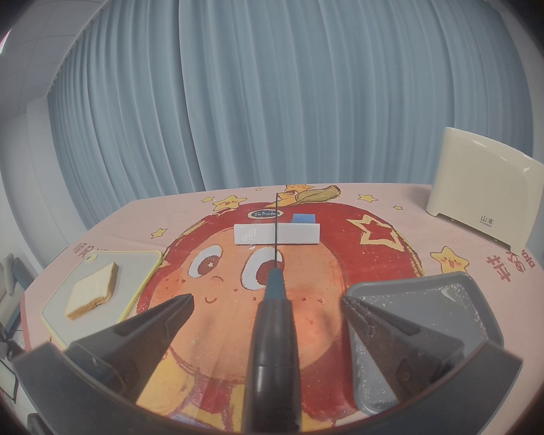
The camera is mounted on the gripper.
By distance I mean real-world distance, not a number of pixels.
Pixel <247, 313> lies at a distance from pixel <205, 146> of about 960 millimetres.
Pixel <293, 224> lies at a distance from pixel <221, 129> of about 858 millimetres.
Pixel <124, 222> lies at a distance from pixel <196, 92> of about 803 millimetres.
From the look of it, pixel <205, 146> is 855 millimetres from the camera.
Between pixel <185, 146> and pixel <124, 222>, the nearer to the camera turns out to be pixel <124, 222>.
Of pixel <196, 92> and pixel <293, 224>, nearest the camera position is pixel <293, 224>.
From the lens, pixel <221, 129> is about 815 millimetres away.
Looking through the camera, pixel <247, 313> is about 132 millimetres away.
